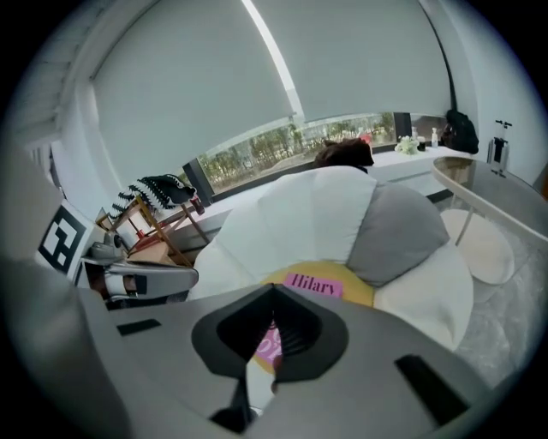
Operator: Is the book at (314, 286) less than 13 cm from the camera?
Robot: No.
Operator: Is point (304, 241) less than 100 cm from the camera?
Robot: Yes.
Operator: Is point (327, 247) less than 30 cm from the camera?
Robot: No.
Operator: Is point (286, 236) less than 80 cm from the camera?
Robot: Yes.
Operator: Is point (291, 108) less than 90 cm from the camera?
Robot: Yes.
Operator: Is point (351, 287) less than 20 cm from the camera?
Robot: No.
